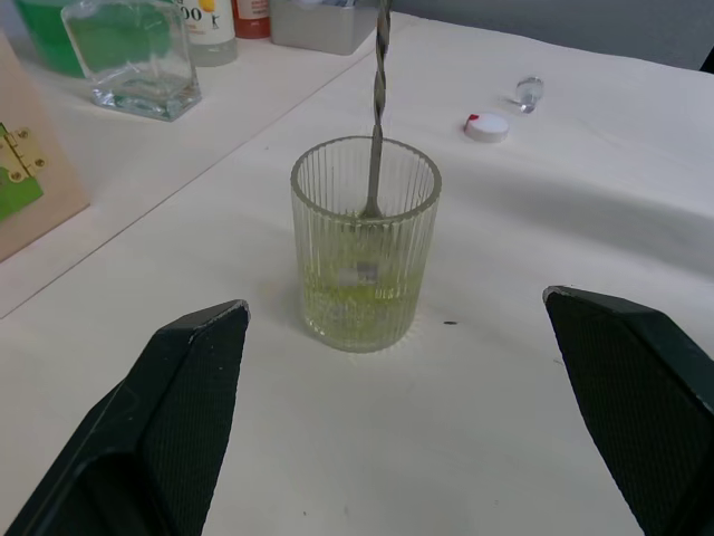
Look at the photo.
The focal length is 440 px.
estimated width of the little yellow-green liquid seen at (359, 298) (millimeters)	59
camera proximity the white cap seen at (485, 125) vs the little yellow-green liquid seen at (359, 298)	little yellow-green liquid
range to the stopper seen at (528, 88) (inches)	17.4
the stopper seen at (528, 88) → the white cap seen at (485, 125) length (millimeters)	85
